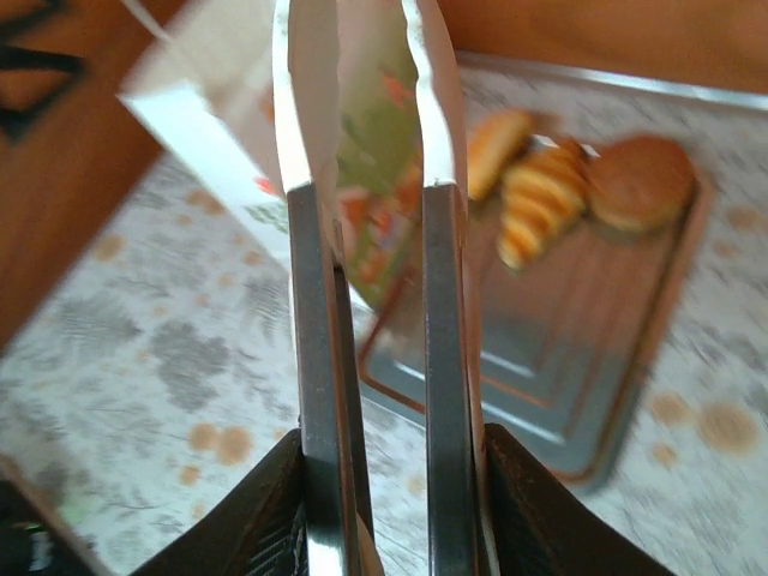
Question: Is the brown bun farther right than the robot hand? True or false?
Answer: true

Question: Would the glossy brown tray @ (565, 359) need to move right to be level horizontally with the gripper, the gripper staying put? True or false?
Answer: false

Question: For moving the glossy brown tray @ (565, 359) to the golden-yellow striped croissant, state the direction in the image: up or down.
Answer: up

Question: In the camera image, which side of the golden-yellow striped croissant is the hand on: right or left?
Answer: left

